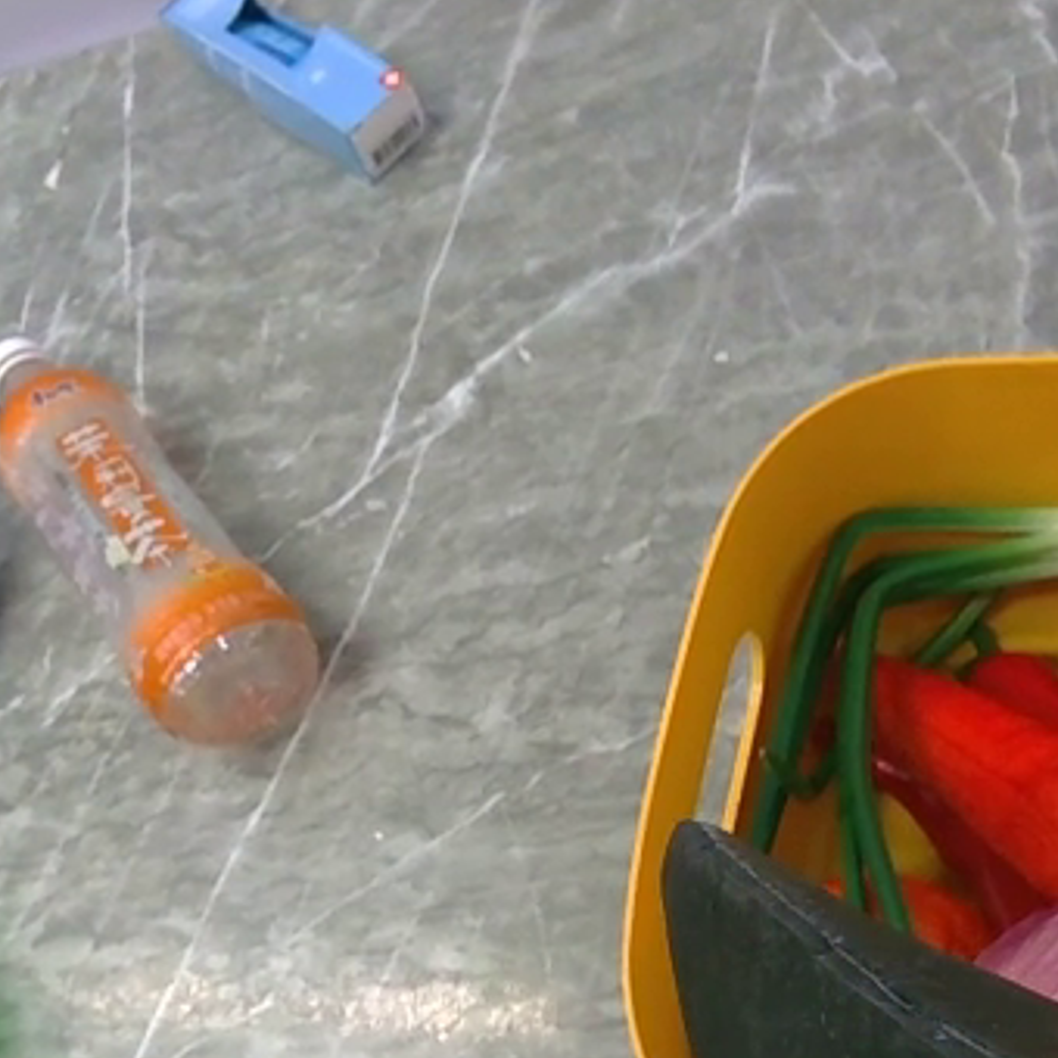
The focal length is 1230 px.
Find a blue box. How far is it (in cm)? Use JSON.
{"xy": [306, 76], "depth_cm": 54.9}
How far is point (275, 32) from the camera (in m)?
0.578
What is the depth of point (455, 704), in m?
0.443
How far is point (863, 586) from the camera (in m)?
0.345
